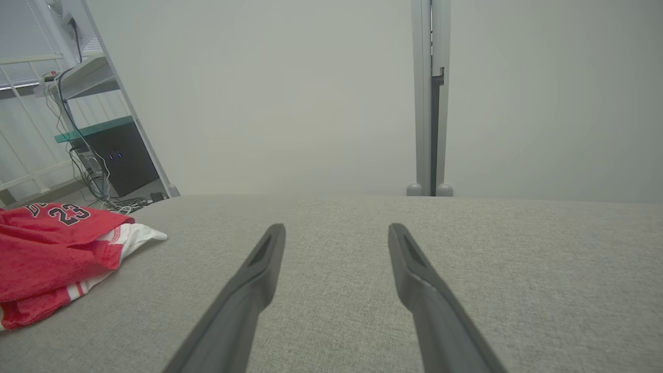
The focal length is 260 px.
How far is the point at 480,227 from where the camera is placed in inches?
9.97

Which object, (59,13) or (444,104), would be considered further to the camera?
(59,13)

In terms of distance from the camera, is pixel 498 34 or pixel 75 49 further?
pixel 75 49

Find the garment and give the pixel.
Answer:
[52, 249]

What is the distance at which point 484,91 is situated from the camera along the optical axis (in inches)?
19.65

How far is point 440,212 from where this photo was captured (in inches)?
11.63

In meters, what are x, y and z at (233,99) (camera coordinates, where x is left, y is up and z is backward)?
(0.280, 0.310, -0.721)

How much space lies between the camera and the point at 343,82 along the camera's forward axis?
1.942 ft

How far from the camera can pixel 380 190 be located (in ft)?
2.272

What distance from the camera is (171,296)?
23.4cm

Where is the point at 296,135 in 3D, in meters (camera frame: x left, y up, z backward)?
(0.099, 0.202, -0.706)

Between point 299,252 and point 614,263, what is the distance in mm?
258

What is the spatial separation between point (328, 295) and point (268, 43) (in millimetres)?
638

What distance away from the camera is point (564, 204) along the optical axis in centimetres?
28.0

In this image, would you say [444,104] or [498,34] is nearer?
[498,34]

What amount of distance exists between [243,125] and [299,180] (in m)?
0.230

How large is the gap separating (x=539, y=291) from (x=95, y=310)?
0.379 meters

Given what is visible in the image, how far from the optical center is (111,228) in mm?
315
